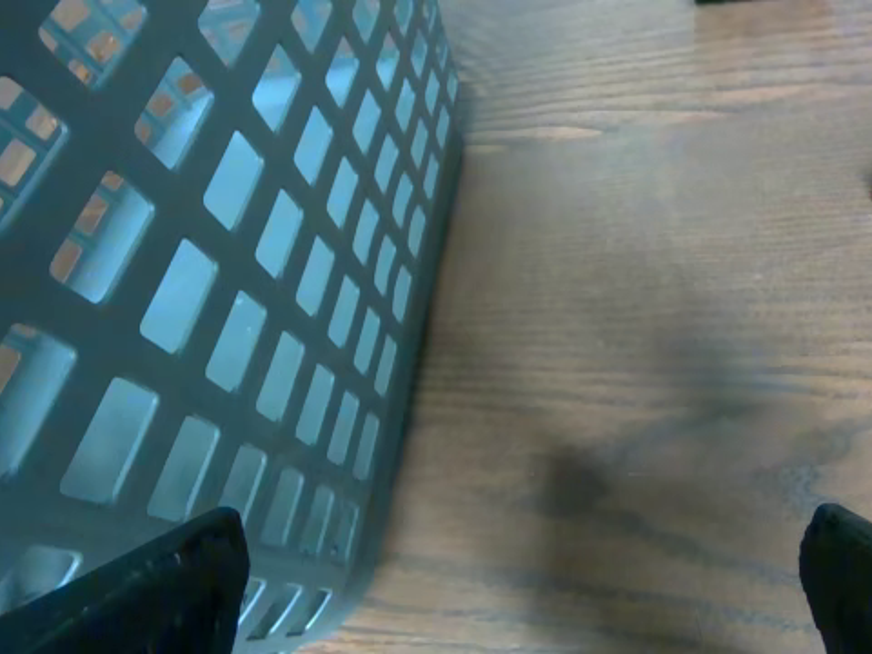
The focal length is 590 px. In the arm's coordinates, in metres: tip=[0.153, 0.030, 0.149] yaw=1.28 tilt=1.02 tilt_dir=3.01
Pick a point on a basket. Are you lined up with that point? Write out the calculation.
Basket: at (198, 160)
Spot straight below the gripper: (618, 621)
Error right in the image ≈ -0.073 m
Error up in the image ≈ 0.084 m
Image right, in the arm's axes = (cos(yaw), sin(yaw)) = (cos(1.28), sin(1.28)) = (0.287, 0.958)
Image up, in the arm's axes = (-sin(yaw), cos(yaw)) = (-0.958, 0.287)
Move = error right · image right + error up · image up = -0.073 · (0.287, 0.958) + 0.084 · (-0.958, 0.287) = (-0.101, -0.046) m
Target = tip + move = (0.153, 0.030) + (-0.101, -0.046) = (0.052, -0.016) m
Distance to move = √((-0.101)² + (-0.046)²) = 0.111 m
Lined up (within 0.02 m)? 0.111 ≥ 0.02, so no
